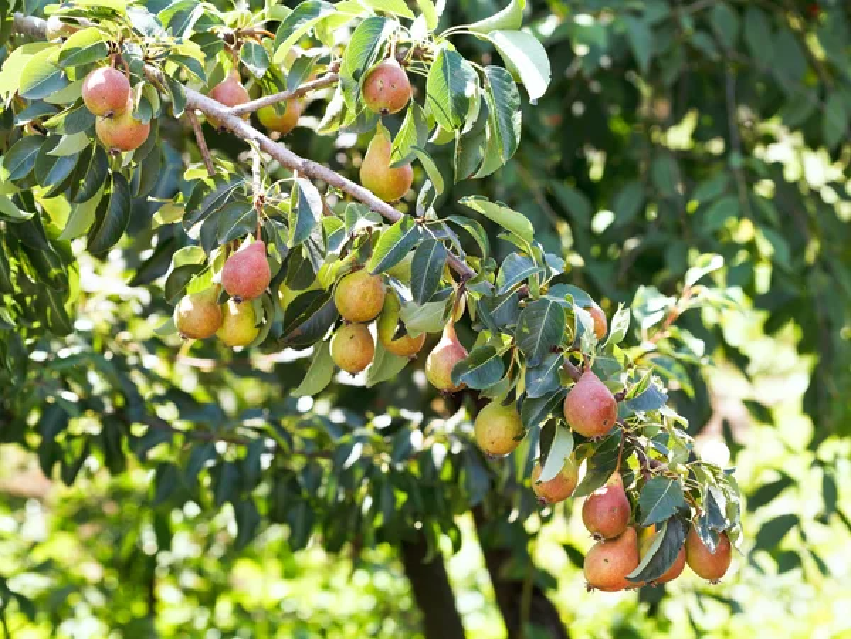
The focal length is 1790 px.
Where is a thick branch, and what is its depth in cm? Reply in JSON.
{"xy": [264, 145], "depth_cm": 190.5}
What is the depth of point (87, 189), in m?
1.99
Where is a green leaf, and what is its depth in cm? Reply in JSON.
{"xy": [450, 88], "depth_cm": 179.9}
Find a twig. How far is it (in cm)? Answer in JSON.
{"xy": [200, 141], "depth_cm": 196.2}
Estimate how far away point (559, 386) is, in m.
1.80
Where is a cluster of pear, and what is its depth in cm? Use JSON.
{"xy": [234, 311], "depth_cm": 192.9}
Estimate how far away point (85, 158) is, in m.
2.00
